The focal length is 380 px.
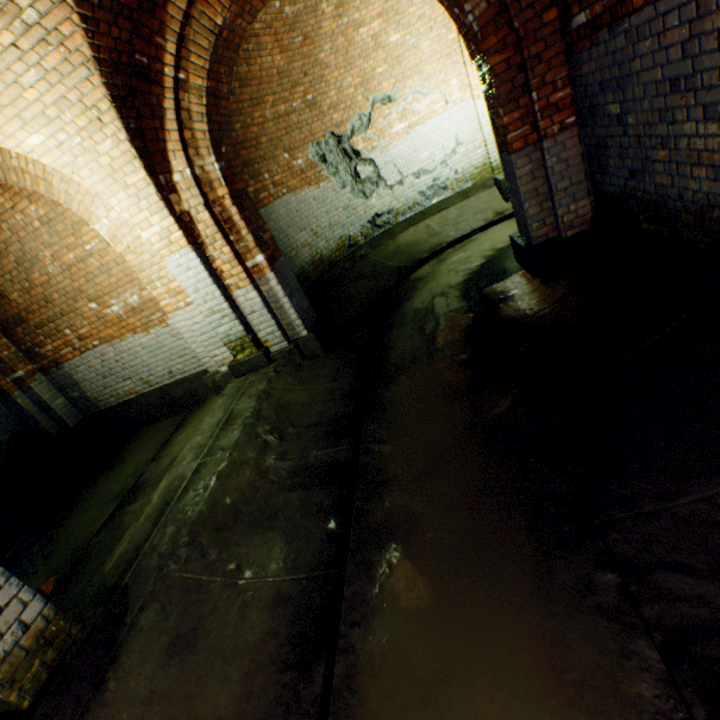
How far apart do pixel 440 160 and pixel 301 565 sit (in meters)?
8.79

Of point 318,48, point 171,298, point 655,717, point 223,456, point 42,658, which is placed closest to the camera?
point 655,717

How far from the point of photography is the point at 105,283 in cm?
577

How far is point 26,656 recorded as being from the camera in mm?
2128

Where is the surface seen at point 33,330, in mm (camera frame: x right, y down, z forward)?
(-5455, -503, 6319)

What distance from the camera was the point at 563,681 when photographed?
1.79 metres

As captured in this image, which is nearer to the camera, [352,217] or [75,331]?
[75,331]

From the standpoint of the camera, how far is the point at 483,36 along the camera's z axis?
3.73m

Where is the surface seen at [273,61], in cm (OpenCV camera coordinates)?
(-145, -500, 632)

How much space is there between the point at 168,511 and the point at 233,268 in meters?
3.01

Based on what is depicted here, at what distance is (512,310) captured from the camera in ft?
14.9

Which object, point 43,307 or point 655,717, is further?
point 43,307

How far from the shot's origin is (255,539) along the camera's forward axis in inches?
122

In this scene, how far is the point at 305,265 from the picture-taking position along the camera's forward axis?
7582 mm

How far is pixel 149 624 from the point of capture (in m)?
2.54

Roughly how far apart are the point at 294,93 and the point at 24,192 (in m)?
4.67

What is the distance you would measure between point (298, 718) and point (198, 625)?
947mm

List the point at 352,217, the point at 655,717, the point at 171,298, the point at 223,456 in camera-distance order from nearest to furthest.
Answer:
the point at 655,717
the point at 223,456
the point at 171,298
the point at 352,217

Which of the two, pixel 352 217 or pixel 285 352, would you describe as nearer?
pixel 285 352

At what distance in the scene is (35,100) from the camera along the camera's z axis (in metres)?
3.61

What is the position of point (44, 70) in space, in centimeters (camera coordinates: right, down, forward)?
(-286, -262, 341)

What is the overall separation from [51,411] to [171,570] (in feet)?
19.0

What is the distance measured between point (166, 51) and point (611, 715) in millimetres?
6026
